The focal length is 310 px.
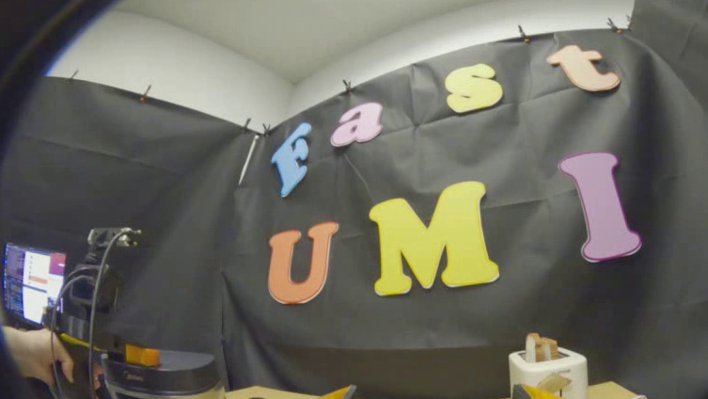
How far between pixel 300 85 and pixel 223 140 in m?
1.313

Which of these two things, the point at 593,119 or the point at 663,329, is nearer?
the point at 663,329

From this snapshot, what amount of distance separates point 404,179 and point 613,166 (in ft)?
1.946

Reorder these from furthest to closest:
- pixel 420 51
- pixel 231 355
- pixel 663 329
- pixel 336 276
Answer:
pixel 420 51
pixel 231 355
pixel 336 276
pixel 663 329

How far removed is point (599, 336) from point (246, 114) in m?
2.384

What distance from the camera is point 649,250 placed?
448 millimetres

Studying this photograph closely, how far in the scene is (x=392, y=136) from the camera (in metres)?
1.057

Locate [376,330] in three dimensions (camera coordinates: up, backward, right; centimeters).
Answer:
(-40.2, -77.5, 5.3)

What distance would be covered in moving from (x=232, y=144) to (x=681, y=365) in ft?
6.411

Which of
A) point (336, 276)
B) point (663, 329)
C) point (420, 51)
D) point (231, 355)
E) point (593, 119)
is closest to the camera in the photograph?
point (663, 329)

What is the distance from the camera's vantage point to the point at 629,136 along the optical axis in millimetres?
563

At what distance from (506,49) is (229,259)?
4.783ft

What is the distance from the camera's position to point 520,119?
795 millimetres

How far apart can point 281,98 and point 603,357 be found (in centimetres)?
271.3

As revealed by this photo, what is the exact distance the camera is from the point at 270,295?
1080mm

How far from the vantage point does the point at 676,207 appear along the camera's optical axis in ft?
1.421

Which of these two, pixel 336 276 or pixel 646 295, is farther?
pixel 336 276

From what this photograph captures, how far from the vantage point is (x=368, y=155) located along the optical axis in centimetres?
107.9

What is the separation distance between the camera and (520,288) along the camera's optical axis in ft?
1.950

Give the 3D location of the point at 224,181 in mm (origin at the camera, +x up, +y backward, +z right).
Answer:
(135, -1398, -623)

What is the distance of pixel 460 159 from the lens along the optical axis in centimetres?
85.9

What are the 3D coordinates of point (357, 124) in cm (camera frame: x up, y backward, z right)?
(33.8, -119.8, 0.3)

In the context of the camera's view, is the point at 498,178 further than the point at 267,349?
No
